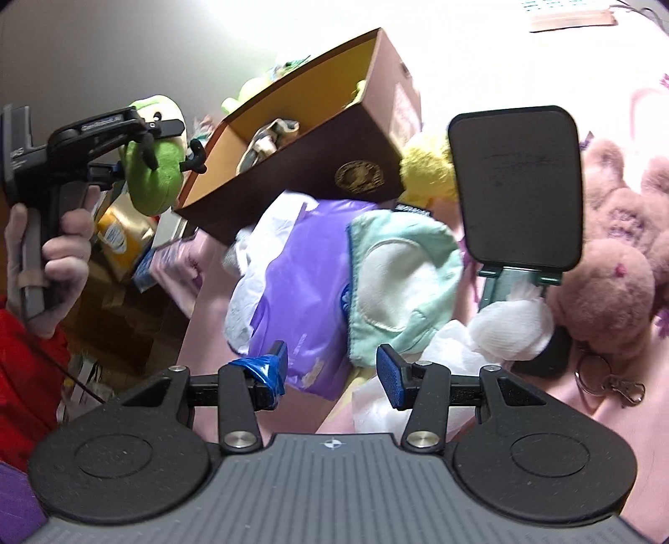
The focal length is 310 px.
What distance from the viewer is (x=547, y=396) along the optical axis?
0.06 m

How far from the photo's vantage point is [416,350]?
0.615 feet

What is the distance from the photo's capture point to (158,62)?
659mm

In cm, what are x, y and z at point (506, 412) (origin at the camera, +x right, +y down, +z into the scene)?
(4.1, 3.3, 6.0)

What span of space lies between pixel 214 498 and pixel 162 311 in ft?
4.56

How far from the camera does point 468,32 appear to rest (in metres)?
0.37

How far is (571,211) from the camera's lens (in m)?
0.12

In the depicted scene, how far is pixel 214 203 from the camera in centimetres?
34.2

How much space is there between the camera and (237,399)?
7.2cm

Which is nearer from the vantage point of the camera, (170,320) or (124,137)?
(124,137)

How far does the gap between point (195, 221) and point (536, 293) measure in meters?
0.41

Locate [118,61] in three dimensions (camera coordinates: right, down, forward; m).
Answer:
(-0.685, -0.672, 0.639)

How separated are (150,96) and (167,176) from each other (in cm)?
86.2

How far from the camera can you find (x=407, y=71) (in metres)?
0.33

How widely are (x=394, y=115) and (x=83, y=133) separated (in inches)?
10.45

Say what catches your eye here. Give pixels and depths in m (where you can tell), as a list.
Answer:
- pink teddy bear [615,251]
- purple plastic bag [293,293]: 0.228 m

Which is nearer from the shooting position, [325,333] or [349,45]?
[325,333]
